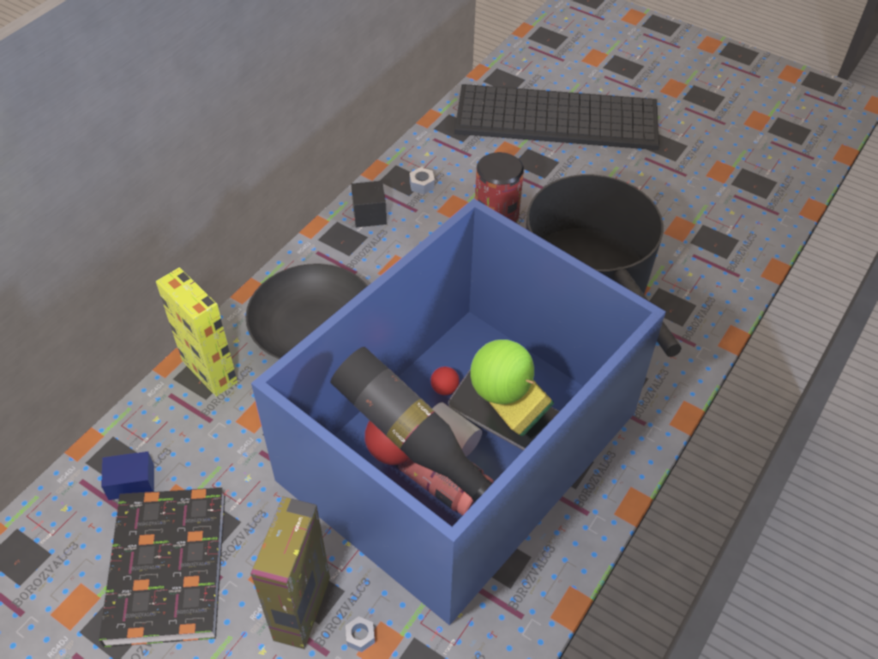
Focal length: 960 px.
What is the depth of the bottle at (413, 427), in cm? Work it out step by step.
Real size ~ 5.9 cm
Edges: (396, 446), (431, 408)
Size in the image = sqrt((431 - 396)**2 + (446 - 408)**2) = 52 px
Depth = focal length * real size / size in the image = 960 * 5.9 / 52 = 108.9 cm
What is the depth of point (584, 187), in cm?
148.3
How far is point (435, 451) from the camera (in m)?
1.093
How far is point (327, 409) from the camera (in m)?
1.246
